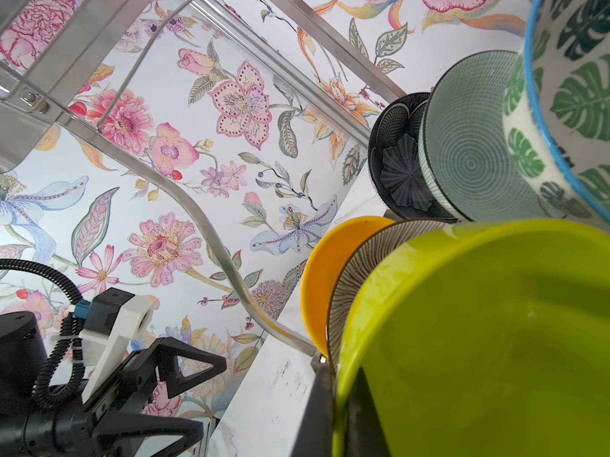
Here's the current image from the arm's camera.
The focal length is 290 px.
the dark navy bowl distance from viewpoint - 28.2 centimetres
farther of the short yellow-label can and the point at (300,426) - not in the image
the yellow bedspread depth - not visible
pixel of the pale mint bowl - (469,152)
